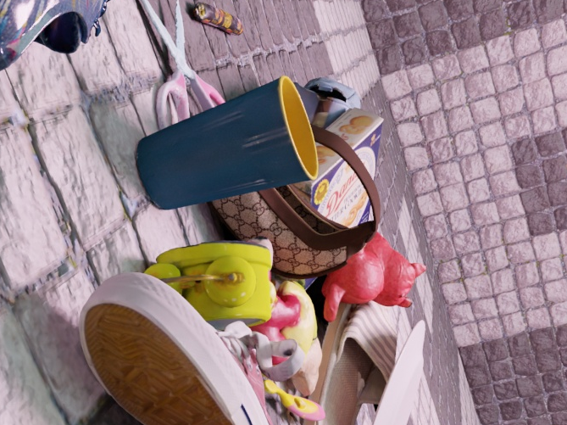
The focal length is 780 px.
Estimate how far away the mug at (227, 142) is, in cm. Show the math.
Edge pixels: (139, 179), (310, 122)
Physical size across the line of sight ≈ 13.5 cm
Apparent size = √((310 - 139)² + (179 - 122)²) = 180 px
Distance from the camera = focal length × physical size / apparent size = 780 × 13.5 / 180 = 58.5 cm
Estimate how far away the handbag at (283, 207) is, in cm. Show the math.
Edge pixels: (236, 237), (353, 150)
Physical size across the line of sight ≈ 12.4 cm
Apparent size = √((353 - 236)² + (237 - 150)²) = 146 px
Distance from the camera = focal length × physical size / apparent size = 780 × 12.4 / 146 = 66.2 cm
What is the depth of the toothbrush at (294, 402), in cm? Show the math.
Edge pixels: (264, 388), (324, 418)
Physical size across the line of sight ≈ 6.4 cm
Apparent size = √((324 - 264)² + (418 - 388)²) = 67 px
Distance from the camera = focal length × physical size / apparent size = 780 × 6.4 / 67 = 74.5 cm
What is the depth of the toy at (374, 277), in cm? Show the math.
Edge pixels: (328, 275), (421, 274)
Physical size across the line of sight ≈ 10.4 cm
Apparent size = √((421 - 328)² + (275 - 274)²) = 93 px
Distance from the camera = focal length × physical size / apparent size = 780 × 10.4 / 93 = 87.2 cm
